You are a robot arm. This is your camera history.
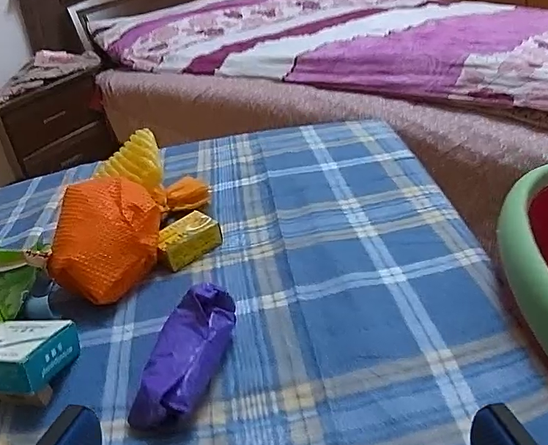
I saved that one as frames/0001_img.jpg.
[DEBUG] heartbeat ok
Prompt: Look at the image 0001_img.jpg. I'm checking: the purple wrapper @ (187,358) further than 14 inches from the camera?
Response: no

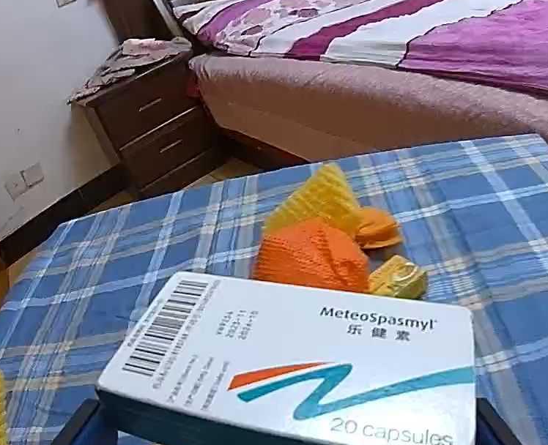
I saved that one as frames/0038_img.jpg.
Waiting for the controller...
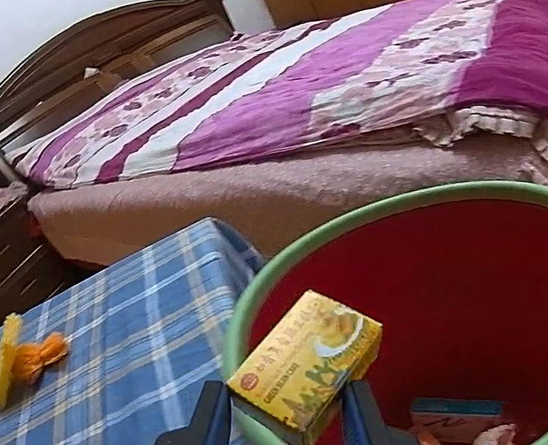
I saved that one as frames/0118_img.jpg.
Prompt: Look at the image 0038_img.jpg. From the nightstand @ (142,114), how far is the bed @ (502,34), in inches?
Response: 51.0

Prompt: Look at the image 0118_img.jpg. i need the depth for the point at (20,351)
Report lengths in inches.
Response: 15.1

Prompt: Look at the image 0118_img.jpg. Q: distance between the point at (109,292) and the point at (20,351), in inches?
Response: 4.8

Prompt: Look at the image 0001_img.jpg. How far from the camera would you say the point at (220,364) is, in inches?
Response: 8.1

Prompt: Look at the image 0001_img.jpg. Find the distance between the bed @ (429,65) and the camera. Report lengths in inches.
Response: 30.8

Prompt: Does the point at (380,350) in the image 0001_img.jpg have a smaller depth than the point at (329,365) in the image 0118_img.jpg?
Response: no

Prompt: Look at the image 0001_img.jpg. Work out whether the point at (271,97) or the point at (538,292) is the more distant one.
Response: point at (271,97)

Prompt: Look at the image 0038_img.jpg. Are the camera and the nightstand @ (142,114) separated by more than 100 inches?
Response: no

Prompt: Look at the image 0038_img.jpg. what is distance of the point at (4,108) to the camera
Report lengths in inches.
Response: 64.3

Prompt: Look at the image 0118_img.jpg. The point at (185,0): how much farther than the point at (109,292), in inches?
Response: 86.8

